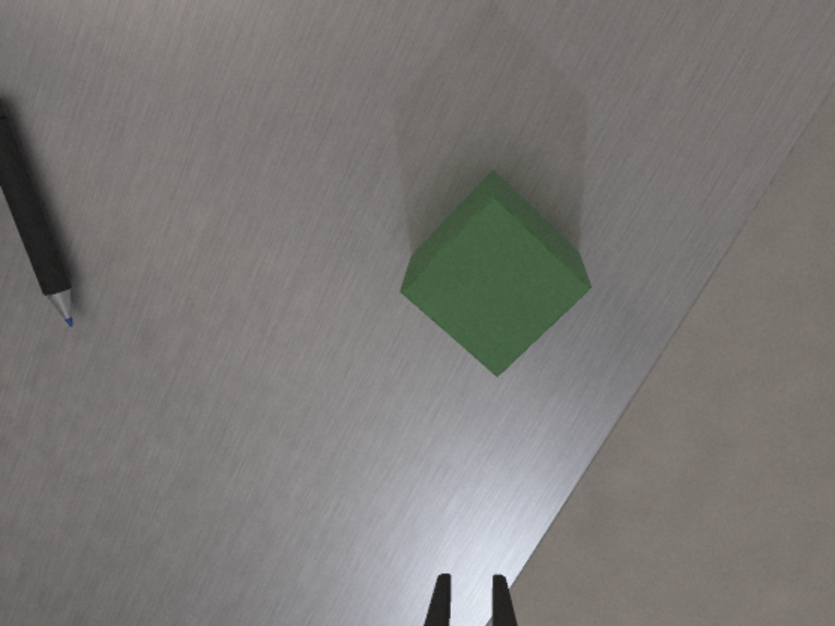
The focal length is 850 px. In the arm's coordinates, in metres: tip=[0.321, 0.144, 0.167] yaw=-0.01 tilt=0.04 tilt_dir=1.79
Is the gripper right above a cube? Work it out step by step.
Cube: at (494, 275)
Where the gripper would land: (481, 268)
Error right in the picture ≈ 0.005 m
Error up in the picture ≈ -0.002 m
Picture right, in the arm's axes = (cos(yaw), sin(yaw)) = (cos(-0.01), sin(-0.01)) = (1.000, -0.010)
Picture up, in the arm's axes = (-sin(yaw), cos(yaw)) = (0.010, 1.000)
Move = error right × picture right + error up × picture up = 0.005 × (1.000, -0.010) + (-0.002) × (0.010, 1.000) = (0.005, -0.002) m
Target = tip + move = (0.321, 0.144) + (0.005, -0.002) = (0.326, 0.142) m
Length of the move = √(0.005² + (-0.002)²) = 0.005 m
Lined up (within 0.02 m)? 0.005 < 0.02, so yes
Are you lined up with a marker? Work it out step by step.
Marker: at (32, 221)
Where the gripper would land: (481, 268)
Error right in the picture ≈ -0.180 m
Error up in the picture ≈ 0.004 m
Picture right, in the arm's axes = (cos(yaw), sin(yaw)) = (cos(-0.01), sin(-0.01)) = (1.000, -0.010)
Picture up, in the arm's axes = (-sin(yaw), cos(yaw)) = (0.010, 1.000)
Move = error right × picture right + error up × picture up = -0.180 × (1.000, -0.010) + 0.004 × (0.010, 1.000) = (-0.180, 0.006) m
Target = tip + move = (0.321, 0.144) + (-0.180, 0.006) = (0.141, 0.150) m
Length of the move = √((-0.180)² + 0.006²) = 0.180 m
Lined up (within 0.02 m)? 0.180 ≥ 0.02, so no
